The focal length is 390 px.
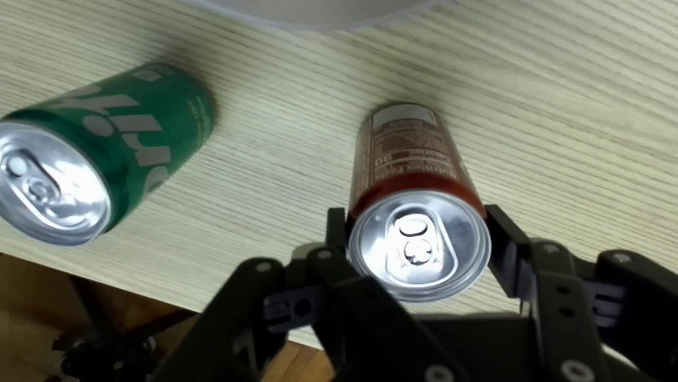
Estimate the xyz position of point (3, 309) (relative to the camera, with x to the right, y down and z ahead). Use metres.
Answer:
(-1.273, 0.462, 1.454)

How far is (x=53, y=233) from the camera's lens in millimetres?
155

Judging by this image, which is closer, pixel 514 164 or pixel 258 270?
pixel 258 270

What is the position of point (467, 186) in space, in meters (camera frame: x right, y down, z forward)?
(0.047, 0.000, 0.145)

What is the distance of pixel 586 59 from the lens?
206 mm

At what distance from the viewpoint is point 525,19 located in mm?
199

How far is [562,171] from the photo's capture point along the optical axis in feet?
0.780

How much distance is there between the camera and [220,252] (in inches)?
11.47

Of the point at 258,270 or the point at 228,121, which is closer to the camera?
the point at 258,270

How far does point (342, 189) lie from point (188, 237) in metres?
0.123

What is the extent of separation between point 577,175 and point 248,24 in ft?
0.701

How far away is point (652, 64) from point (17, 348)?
6.996ft

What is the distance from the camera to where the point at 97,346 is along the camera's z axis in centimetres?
128.9

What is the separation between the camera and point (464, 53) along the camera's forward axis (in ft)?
0.688

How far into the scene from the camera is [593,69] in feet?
0.683

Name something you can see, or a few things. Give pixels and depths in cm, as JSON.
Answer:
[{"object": "green can", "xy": [154, 132], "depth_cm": 17.3}, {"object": "dark red soda can", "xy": [412, 154], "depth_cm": 15.7}]

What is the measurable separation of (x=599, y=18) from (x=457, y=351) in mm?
196

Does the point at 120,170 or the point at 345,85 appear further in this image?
the point at 345,85
